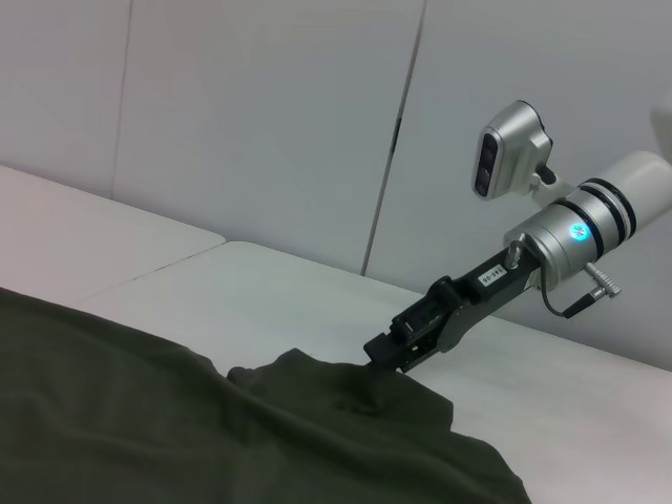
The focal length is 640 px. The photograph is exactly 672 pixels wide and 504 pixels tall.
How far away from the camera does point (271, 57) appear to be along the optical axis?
812mm

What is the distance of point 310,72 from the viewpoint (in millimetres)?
797

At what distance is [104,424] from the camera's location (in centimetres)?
40.5

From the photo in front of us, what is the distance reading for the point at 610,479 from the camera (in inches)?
18.57

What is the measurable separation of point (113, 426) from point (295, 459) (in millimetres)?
116

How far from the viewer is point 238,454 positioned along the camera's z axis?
402mm

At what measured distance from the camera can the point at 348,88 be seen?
2.572 feet

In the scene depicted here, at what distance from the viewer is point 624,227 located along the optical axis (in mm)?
517

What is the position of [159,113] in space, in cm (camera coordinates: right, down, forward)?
(-23.2, -19.4, 87.8)

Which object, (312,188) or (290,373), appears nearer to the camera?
(290,373)

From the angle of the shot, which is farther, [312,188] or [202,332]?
[312,188]

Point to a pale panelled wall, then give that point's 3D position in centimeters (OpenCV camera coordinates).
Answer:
(264, 105), at (-8.3, -19.3, 82.4)

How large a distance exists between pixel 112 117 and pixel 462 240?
0.511 m

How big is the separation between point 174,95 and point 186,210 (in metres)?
0.156

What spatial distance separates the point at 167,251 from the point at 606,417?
490 millimetres

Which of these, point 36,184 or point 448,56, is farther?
point 36,184

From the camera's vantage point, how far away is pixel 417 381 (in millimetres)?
513

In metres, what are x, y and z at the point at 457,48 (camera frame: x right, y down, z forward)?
(0.146, -0.236, 0.734)
